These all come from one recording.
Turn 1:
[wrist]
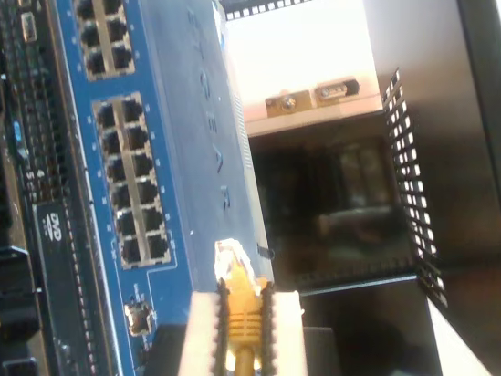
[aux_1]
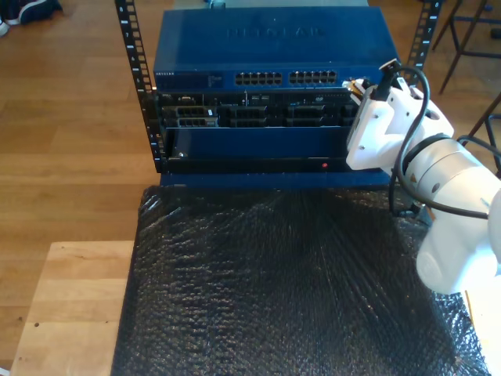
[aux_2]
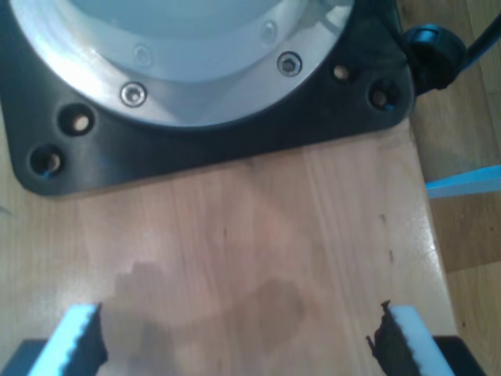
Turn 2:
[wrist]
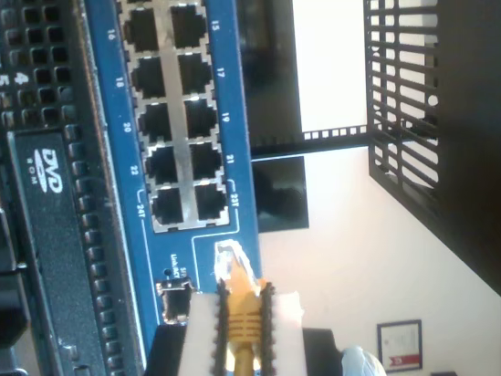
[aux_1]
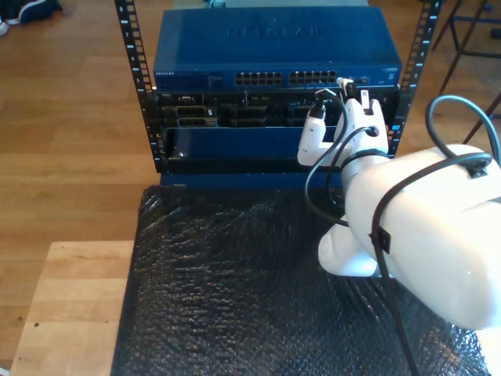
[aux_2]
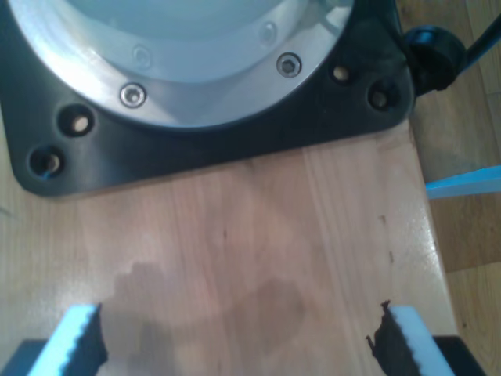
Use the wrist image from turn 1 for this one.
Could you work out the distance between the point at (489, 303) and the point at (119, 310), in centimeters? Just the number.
22.4
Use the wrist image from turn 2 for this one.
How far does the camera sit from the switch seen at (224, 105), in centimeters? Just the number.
17.7
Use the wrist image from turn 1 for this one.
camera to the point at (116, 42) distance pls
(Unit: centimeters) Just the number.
28.4
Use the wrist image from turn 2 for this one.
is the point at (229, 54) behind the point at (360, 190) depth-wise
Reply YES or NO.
NO
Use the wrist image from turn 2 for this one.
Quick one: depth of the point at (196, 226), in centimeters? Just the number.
18.8
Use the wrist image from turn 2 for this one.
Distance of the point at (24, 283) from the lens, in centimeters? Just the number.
17.6
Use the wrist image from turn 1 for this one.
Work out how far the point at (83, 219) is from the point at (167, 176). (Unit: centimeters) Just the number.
4.6
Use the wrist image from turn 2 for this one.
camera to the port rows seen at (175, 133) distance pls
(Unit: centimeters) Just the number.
17.8
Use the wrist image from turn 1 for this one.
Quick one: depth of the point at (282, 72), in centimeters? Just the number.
92.8
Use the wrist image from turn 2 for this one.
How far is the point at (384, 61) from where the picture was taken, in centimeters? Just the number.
53.3
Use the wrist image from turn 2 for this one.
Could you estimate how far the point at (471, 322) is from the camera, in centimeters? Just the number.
443.4
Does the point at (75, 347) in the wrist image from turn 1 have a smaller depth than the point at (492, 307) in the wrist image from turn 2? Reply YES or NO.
YES
